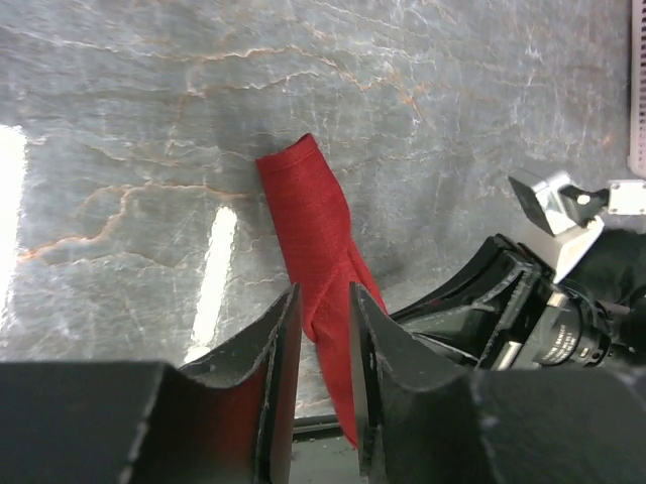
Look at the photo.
Figure out whether point (61, 141) or point (243, 128) is nearer the camera. point (61, 141)
So how far away from us is point (82, 23) in this picture in inches? 9 inches
Is point (163, 168) set back farther from the camera than point (440, 261)? nope
What distance separates point (467, 317) from the camera in inches? 11 inches
Depth estimate for point (504, 90), please. Answer in inches. 16 inches
Report the point-to-point distance between point (82, 23) and point (440, 261). Answer in inches. 14 inches
